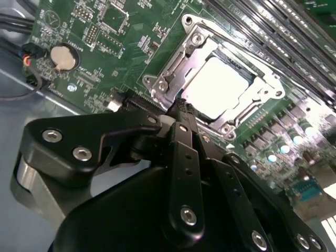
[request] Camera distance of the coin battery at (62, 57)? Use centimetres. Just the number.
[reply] 16.6
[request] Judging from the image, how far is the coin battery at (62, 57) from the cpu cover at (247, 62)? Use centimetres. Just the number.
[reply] 14.5
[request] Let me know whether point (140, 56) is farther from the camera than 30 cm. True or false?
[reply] false
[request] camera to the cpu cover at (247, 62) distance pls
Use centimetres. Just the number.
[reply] 15.9
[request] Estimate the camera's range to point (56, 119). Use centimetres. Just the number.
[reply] 7.8
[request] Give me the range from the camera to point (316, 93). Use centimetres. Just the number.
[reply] 16.7
